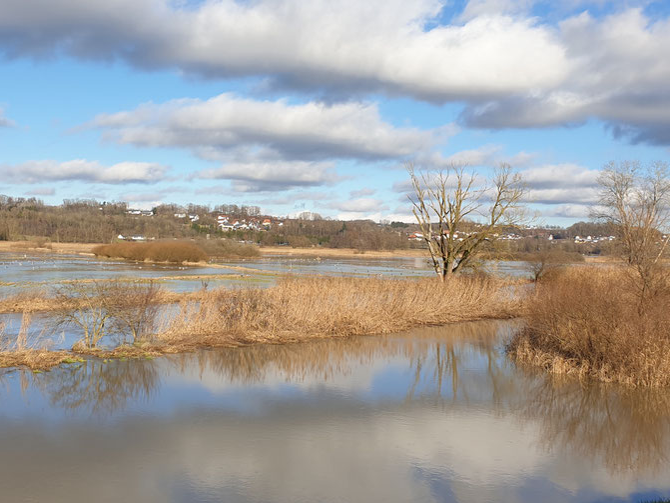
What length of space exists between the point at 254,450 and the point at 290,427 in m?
1.69

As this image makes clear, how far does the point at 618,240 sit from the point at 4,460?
28.2 meters

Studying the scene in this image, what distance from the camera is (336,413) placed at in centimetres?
1445

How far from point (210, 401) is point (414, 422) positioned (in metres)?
4.80

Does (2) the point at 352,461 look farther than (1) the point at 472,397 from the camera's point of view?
No

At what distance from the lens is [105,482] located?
979cm

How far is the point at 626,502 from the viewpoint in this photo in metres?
10.0

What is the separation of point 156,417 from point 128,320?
26.7 feet

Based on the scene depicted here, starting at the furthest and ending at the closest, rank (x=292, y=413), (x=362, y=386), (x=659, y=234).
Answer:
1. (x=659, y=234)
2. (x=362, y=386)
3. (x=292, y=413)

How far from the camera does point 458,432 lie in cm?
1346

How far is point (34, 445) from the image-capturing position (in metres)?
11.4

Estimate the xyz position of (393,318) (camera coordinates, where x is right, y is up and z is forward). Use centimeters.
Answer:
(252, -291, 2766)

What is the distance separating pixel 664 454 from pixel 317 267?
181ft

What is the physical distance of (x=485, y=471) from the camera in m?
11.2

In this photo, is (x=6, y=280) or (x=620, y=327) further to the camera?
(x=6, y=280)

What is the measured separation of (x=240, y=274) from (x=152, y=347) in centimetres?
3332

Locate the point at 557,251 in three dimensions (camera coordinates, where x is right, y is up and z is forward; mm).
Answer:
(17208, 18, 50361)

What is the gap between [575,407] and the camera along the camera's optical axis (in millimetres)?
15872

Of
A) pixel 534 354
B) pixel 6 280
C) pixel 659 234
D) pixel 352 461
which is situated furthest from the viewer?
pixel 6 280

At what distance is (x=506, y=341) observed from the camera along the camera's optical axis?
997 inches

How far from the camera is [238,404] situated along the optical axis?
14771 millimetres

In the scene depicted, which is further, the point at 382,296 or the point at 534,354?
the point at 382,296

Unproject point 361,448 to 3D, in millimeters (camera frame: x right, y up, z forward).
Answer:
(492, -3740, 12097)
